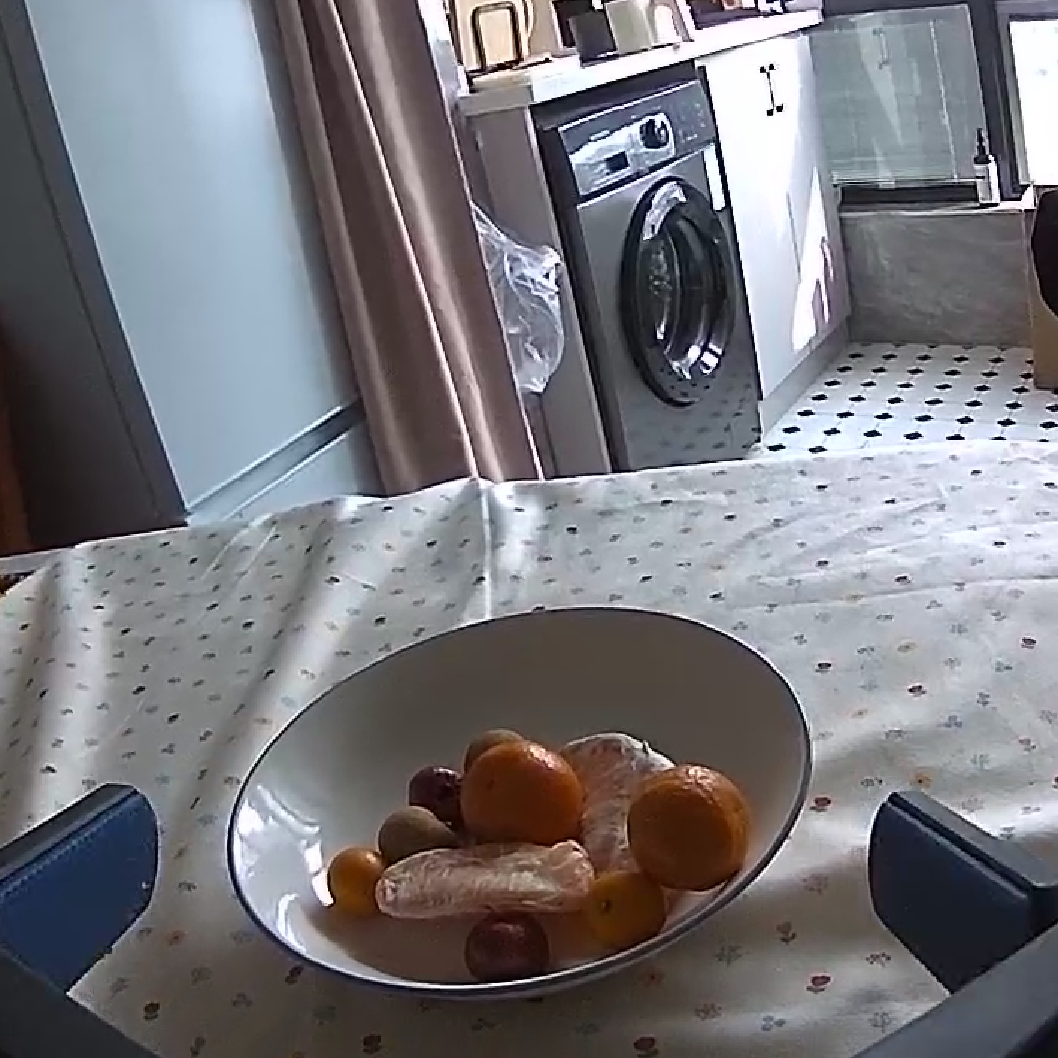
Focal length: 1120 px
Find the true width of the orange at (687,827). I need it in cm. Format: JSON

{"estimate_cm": 3.7}

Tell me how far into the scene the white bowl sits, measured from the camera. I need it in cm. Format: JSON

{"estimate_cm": 42.9}

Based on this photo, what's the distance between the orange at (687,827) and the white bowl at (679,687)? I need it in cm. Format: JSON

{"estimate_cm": 11.2}

